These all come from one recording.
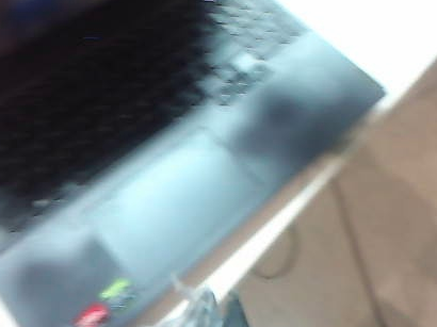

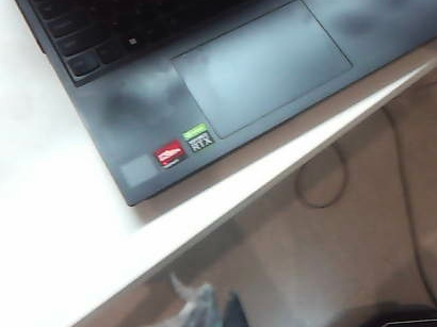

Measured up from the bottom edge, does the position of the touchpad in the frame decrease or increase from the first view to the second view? increase
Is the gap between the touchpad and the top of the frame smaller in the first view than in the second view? no
